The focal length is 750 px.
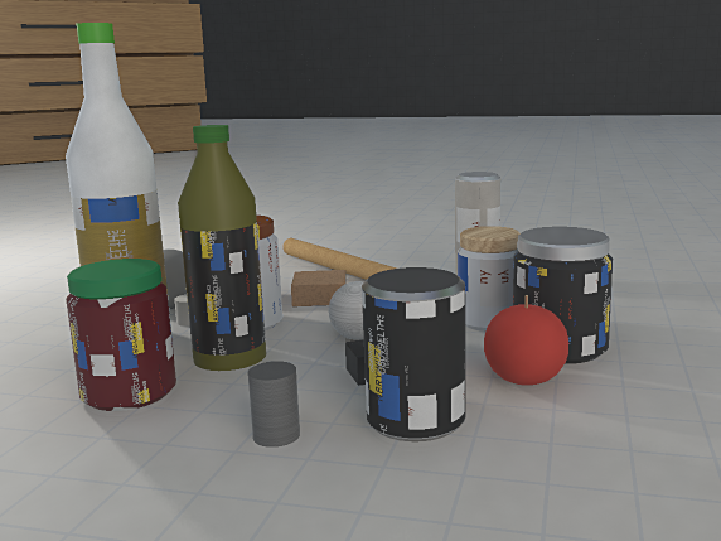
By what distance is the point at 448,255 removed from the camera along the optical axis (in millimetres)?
1039

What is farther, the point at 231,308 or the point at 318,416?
the point at 231,308

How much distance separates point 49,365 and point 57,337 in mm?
79

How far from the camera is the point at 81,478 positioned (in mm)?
504

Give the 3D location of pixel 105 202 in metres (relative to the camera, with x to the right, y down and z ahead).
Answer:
(-0.227, -0.061, 0.678)

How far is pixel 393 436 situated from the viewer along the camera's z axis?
0.529 m

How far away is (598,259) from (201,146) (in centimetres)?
35.3

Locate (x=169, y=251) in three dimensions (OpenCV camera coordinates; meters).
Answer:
(-0.210, -0.021, 0.835)

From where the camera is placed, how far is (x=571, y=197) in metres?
1.448

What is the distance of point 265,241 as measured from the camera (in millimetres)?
745

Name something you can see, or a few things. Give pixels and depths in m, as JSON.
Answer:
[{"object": "bottle", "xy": [221, 257], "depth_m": 0.643}, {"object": "can", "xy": [415, 352], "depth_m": 0.507}, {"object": "jar", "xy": [487, 273], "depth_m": 0.716}]

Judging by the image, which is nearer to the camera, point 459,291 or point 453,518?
point 453,518

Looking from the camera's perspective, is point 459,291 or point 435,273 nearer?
point 459,291

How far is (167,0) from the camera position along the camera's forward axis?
2.392 m

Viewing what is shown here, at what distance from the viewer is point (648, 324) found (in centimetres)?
73.7

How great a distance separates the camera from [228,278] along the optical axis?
649mm

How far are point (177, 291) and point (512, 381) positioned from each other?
396 millimetres

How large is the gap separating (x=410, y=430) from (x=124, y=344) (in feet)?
0.755
